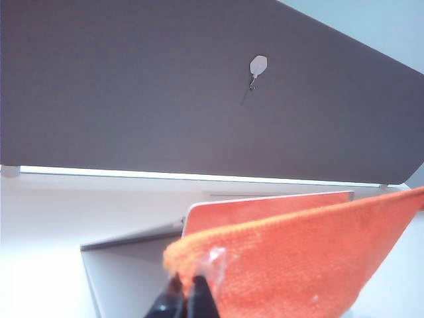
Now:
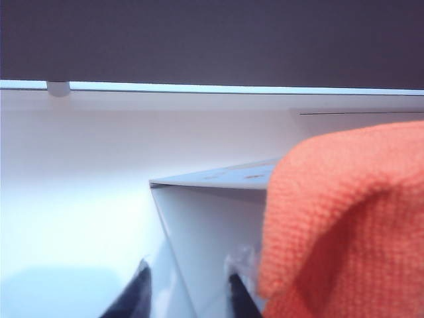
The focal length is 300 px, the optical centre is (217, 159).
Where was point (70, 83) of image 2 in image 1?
[21, 167]
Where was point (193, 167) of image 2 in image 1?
[119, 234]
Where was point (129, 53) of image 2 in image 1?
[74, 146]
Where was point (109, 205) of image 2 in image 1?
[44, 264]
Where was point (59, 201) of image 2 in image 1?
[1, 260]
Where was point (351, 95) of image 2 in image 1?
[251, 182]
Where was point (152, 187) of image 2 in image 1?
[81, 250]
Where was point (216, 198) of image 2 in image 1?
[136, 258]
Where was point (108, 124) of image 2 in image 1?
[50, 200]
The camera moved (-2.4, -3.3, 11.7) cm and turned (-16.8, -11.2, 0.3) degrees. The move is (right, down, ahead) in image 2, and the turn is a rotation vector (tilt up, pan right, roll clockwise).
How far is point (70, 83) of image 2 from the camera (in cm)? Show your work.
Match in image 1: (21, 167)
Lens distortion: small
Without the rotation = (21, 167) rotated by (16.8, 11.2, -0.3) degrees = (91, 81)
Disparity in x = 91 − 70 = 21 px
Pixels from centre = 91 − 217 = -126 px
Depth = (focal length × move right − pixels from centre × move ahead) / disparity = (300 × (-2.4) − (-126) × 11.7) / 21 = (-720 − (-1474.2)) / 21 = 754.2 / 21 = 35.9 cm
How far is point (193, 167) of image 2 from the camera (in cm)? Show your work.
Match in image 1: (119, 234)
Lens distortion: small
Without the rotation = (119, 234) rotated by (16.8, 11.2, -0.3) degrees = (183, 143)
Disparity in y = 143 − 167 = -24 px
Pixels from centre = 143 − 159 = -16 px
Depth = (focal length × move down − pixels from centre × move ahead) / disparity = (300 × (-3.3) − (-16) × 11.7) / (-24) = (-990 − (-187.2)) / (-24) = -802.8 / (-24) = 33.4 cm
